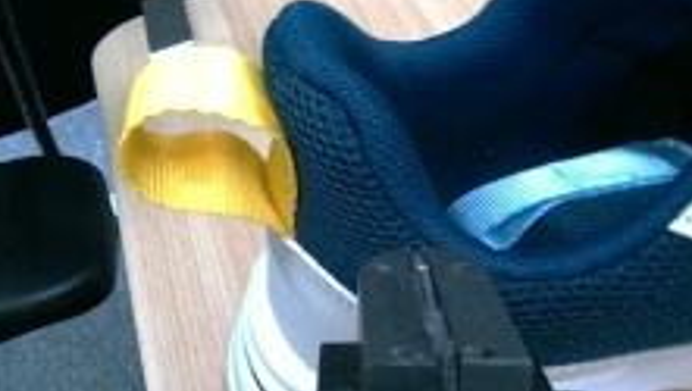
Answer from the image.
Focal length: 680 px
Point (x=4, y=242) is how far from the camera (inches)? Just the number. -> 10.8
Which one's further back, point (x=20, y=161) or point (x=546, y=270)? -> point (x=20, y=161)
Less than 21 inches from the camera: is that where point (x=148, y=26) is? -> yep
Depth estimate for point (x=515, y=86), please. Answer in inches. Just the number. -> 6.4
Depth comparison between point (x=461, y=123) and point (x=674, y=326): which is farther? -> point (x=461, y=123)
Point (x=148, y=26) is how far from point (x=674, y=326) (inches)? Just the number. -> 10.7
